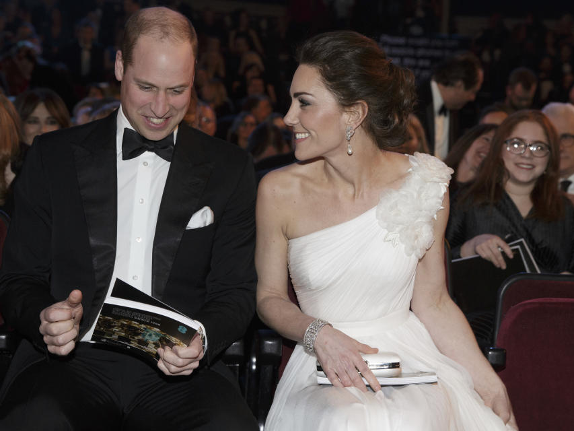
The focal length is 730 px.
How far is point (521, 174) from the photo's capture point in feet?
14.4

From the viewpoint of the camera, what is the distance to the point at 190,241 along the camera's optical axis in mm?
2756

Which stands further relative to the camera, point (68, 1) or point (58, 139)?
point (68, 1)

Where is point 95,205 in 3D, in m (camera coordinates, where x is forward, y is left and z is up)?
(2.69, 0.71, 0.04)

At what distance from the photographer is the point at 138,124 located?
2.74m

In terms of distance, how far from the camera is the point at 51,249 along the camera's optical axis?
2725 mm

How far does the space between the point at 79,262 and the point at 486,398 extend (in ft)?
5.26

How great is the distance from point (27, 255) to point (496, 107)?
17.7 ft

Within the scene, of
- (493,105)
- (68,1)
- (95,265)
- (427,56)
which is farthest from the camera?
(68,1)

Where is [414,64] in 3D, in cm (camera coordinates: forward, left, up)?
(1013, -177, 210)

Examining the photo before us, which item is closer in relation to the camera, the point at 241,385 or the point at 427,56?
the point at 241,385

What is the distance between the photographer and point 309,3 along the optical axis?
42.1 ft

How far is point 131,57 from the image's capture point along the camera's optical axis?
2684 mm

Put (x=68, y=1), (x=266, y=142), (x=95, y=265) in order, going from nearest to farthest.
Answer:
(x=95, y=265) → (x=266, y=142) → (x=68, y=1)

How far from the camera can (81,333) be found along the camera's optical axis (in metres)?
2.65

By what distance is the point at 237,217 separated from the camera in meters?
2.89

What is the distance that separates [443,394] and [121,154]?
1.50m

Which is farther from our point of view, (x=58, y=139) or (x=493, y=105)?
(x=493, y=105)

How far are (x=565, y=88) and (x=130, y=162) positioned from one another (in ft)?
36.3

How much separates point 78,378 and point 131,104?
101cm

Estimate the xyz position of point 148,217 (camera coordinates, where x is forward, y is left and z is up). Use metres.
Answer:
(2.74, 0.52, -0.01)

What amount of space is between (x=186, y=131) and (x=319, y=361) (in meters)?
1.07

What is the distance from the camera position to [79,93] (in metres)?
10.0
